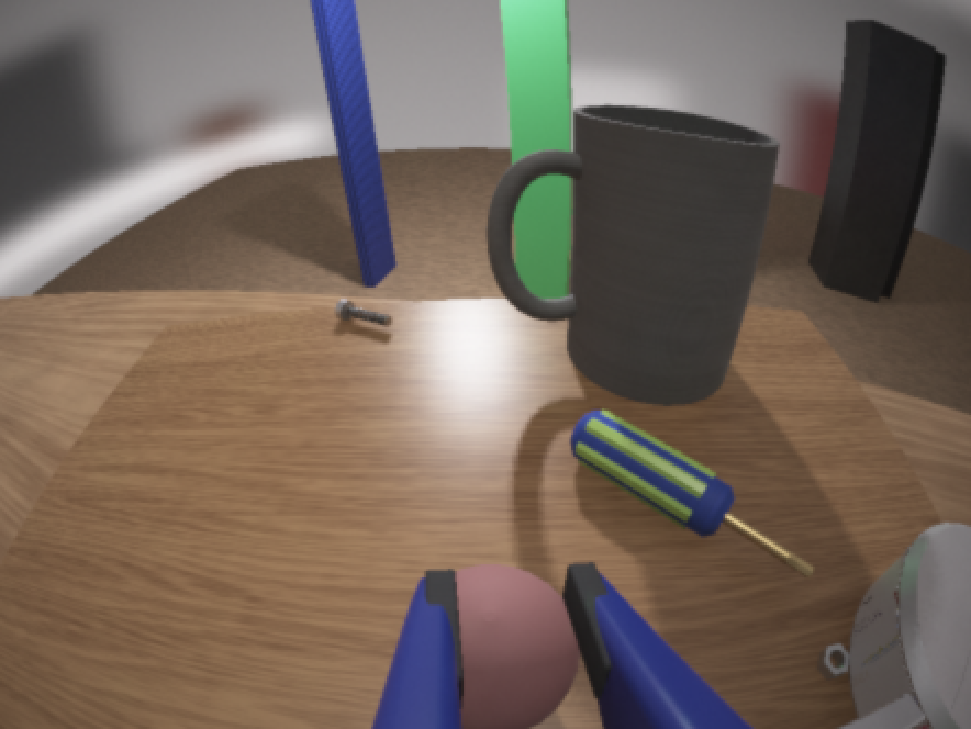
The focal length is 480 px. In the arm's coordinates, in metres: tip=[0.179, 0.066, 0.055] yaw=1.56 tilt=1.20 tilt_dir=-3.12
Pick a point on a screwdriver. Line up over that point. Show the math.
Screwdriver: pixel (664, 479)
Where the gripper would land if it went straight down: (509, 598)
Gap right in the image ≈ 0.057 m
Gap up in the image ≈ 0.047 m
Image right, in the arm's axes = (cos(yaw), sin(yaw)) = (cos(1.56), sin(1.56)) = (0.011, 1.000)
Image up, in the arm's axes = (-sin(yaw), cos(yaw)) = (-1.000, 0.011)
Move = gap right × image right + gap up × image up = 0.057 × (0.011, 1.000) + 0.047 × (-1.000, 0.011) = (-0.046, 0.058) m
Goal = tip + move = (0.179, 0.066) + (-0.046, 0.058) = (0.133, 0.124) m
Length of the move = √((-0.046)² + 0.058²) = 0.074 m
Lined up already (within 0.02 m)? 0.074 ≥ 0.02, so no
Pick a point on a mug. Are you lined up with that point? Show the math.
Mug: pixel (649, 247)
Where the gripper would land if it went straight down: (509, 598)
Gap right in the image ≈ 0.064 m
Gap up in the image ≈ 0.106 m
Image right, in the arm's axes = (cos(yaw), sin(yaw)) = (cos(1.56), sin(1.56)) = (0.011, 1.000)
Image up, in the arm's axes = (-sin(yaw), cos(yaw)) = (-1.000, 0.011)
Move = gap right × image right + gap up × image up = 0.064 × (0.011, 1.000) + 0.106 × (-1.000, 0.011) = (-0.105, 0.065) m
Goal = tip + move = (0.179, 0.066) + (-0.105, 0.065) = (0.074, 0.131) m
Length of the move = √((-0.105)² + 0.065²) = 0.123 m
Lined up (within 0.02 m)? 0.123 ≥ 0.02, so no
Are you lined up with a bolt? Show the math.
Bolt: pixel (350, 312)
Where the gripper would land if it went straight down: (509, 598)
Gap right in the image ≈ -0.063 m
Gap up in the image ≈ 0.189 m
Image right, in the arm's axes = (cos(yaw), sin(yaw)) = (cos(1.56), sin(1.56)) = (0.011, 1.000)
Image up, in the arm's axes = (-sin(yaw), cos(yaw)) = (-1.000, 0.011)
Move = gap right × image right + gap up × image up = -0.063 × (0.011, 1.000) + 0.189 × (-1.000, 0.011) = (-0.190, -0.061) m
Goal = tip + move = (0.179, 0.066) + (-0.190, -0.061) = (-0.011, 0.005) m
Length of the move = √((-0.190)² + (-0.061)²) = 0.200 m
Lined up (within 0.02 m)? 0.200 ≥ 0.02, so no
